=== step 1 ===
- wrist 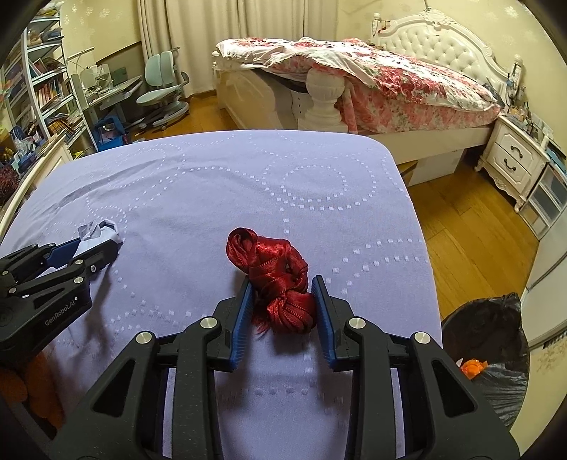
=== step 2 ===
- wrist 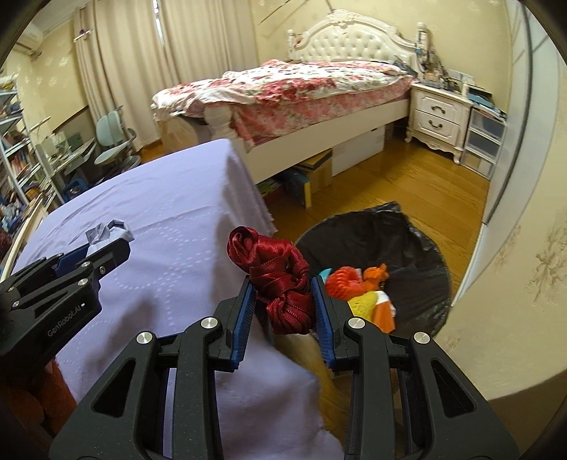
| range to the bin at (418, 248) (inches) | 13.4 |
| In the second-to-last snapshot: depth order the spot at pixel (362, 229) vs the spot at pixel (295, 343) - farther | spot at pixel (362, 229) |
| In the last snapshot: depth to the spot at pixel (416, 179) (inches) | 48.9 |
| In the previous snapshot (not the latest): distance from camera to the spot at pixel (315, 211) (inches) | 6.6 |
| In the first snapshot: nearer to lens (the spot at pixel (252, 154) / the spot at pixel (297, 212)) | spot at pixel (297, 212) |
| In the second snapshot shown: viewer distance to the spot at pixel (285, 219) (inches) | 43.1 |
